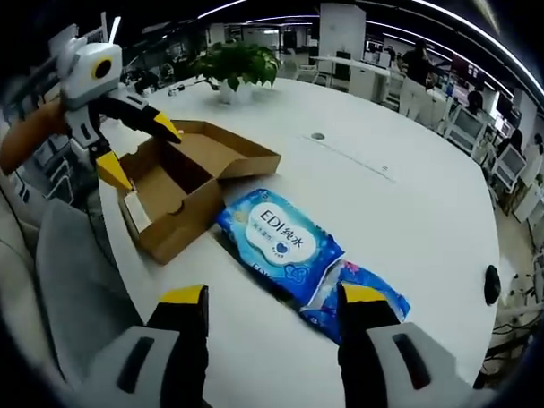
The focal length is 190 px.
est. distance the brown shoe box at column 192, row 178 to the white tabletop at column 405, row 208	17.9 in
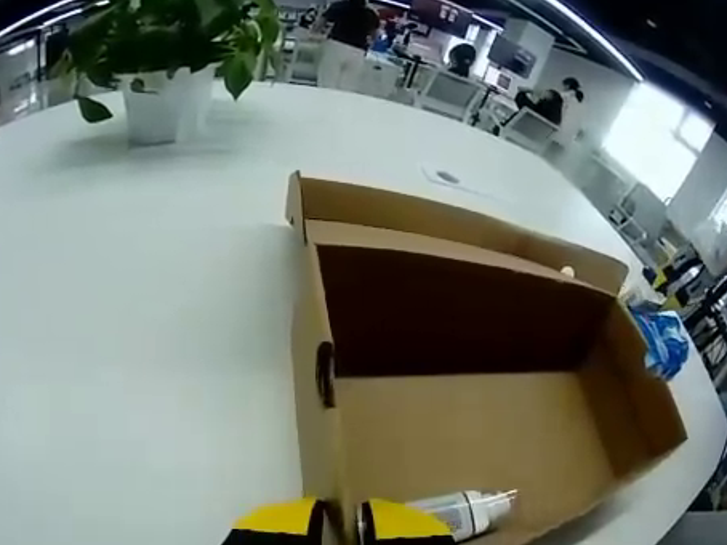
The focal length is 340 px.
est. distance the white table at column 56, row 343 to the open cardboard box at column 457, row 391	12.3 in
